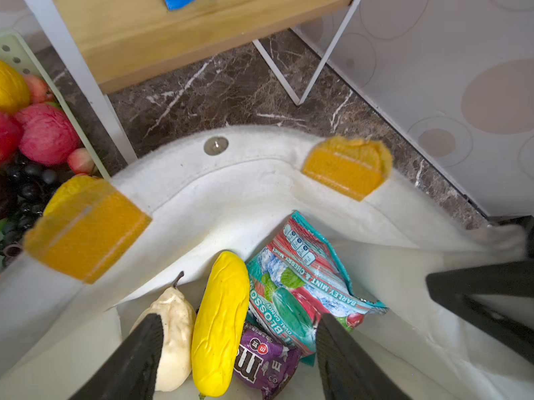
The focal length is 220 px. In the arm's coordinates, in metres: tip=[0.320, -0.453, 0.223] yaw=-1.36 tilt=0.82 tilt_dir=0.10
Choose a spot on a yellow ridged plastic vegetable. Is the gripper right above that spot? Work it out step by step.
Yellow ridged plastic vegetable: pixel (219, 346)
Going straight down, the gripper lands at: (220, 306)
Error right in the image ≈ -0.001 m
Error up in the image ≈ -0.032 m
Image right, in the arm's axes = (cos(yaw), sin(yaw)) = (cos(-1.36), sin(-1.36)) = (0.209, -0.978)
Image up, in the arm's axes = (-sin(yaw), cos(yaw)) = (0.978, 0.209)
Move = error right × image right + error up × image up = -0.001 × (0.209, -0.978) + (-0.032) × (0.978, 0.209) = (-0.032, -0.006) m
Goal = tip + move = (0.320, -0.453) + (-0.032, -0.006) = (0.288, -0.459) m
Distance to move = √((-0.032)² + (-0.006)²) = 0.033 m
Lined up (within 0.02 m)? 0.033 ≥ 0.02, so no
